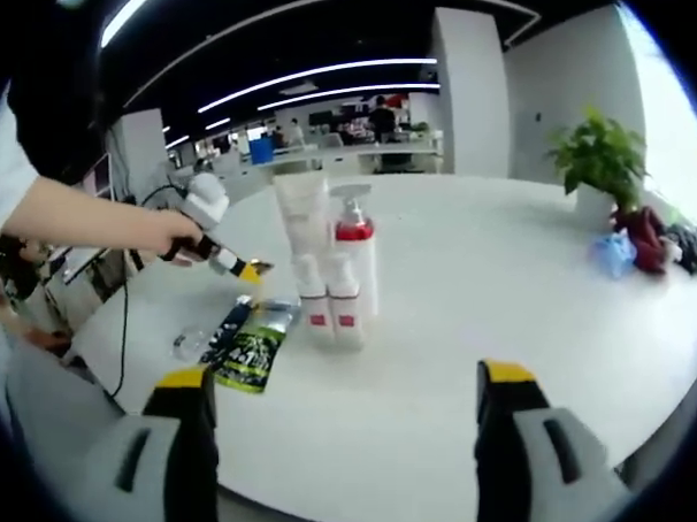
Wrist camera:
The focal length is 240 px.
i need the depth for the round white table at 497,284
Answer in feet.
1.1 ft
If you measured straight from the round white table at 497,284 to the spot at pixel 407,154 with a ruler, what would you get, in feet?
10.5 ft
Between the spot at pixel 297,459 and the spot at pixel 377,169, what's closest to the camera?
the spot at pixel 297,459
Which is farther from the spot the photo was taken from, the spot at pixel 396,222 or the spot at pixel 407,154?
the spot at pixel 407,154
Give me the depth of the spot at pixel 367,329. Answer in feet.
0.9 ft
